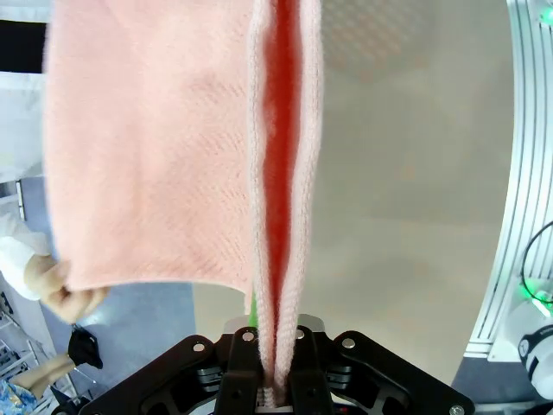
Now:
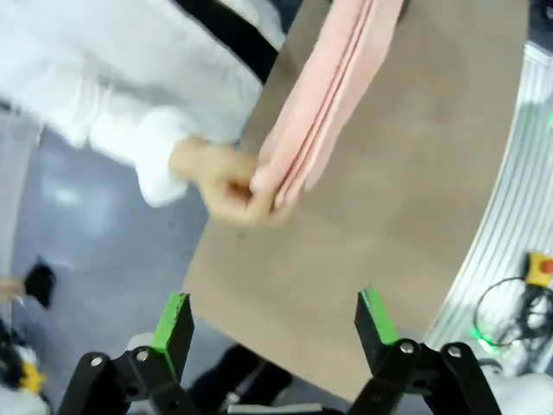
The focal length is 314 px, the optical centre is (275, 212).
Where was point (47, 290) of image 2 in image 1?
[95, 352]
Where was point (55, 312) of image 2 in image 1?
[108, 369]
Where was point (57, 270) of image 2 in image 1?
[95, 330]
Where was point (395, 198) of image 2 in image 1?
[394, 193]
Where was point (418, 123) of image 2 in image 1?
[393, 84]
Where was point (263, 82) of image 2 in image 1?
hidden
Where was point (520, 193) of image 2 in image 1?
[538, 119]
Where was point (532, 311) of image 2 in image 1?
out of view
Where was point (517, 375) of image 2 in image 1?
out of view
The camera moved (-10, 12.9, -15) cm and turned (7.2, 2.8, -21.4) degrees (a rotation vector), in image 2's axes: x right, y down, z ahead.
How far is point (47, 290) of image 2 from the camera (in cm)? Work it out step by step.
Match in image 1: (95, 352)
Lens distortion: too large to triangulate
Depth by eye: about 221.2 cm
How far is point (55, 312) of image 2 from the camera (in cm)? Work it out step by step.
Match in image 1: (108, 369)
Lens distortion: too large to triangulate
Depth by eye: about 227.2 cm
